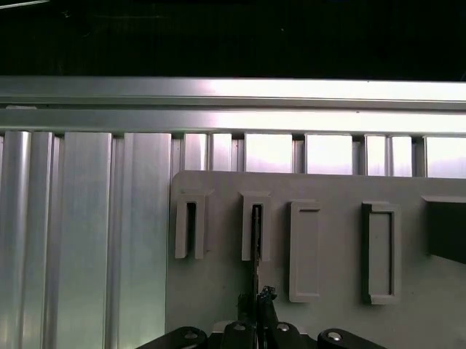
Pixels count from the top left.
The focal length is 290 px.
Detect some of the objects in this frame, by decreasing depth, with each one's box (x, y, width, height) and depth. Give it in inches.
dark gray block: [289, 200, 31, 102], 6.7 in
gray plastic board: [166, 172, 300, 177], 6.7 in
dark gray block: [361, 201, 41, 104], 6.7 in
dark gray block: [241, 191, 30, 70], 6.5 in
dark gray block: [175, 190, 36, 69], 6.5 in
dark gray block: [424, 196, 42, 68], 6.5 in

